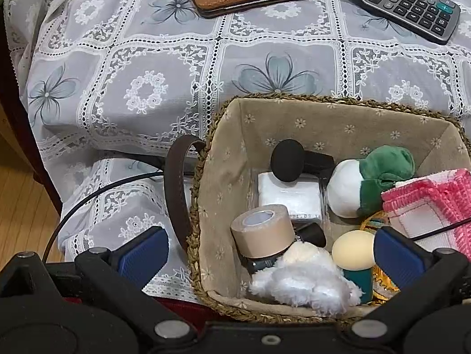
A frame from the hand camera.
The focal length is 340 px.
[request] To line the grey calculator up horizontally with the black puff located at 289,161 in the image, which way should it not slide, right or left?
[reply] Right
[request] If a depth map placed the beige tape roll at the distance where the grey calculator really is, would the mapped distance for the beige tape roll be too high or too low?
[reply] Too high
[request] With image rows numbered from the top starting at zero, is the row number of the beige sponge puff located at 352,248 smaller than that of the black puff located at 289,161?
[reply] No
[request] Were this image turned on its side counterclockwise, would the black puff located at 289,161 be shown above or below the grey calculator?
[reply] Below
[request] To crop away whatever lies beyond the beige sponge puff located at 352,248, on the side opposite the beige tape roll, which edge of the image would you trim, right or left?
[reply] Right
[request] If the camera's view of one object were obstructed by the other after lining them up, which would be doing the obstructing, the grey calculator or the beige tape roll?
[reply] The beige tape roll
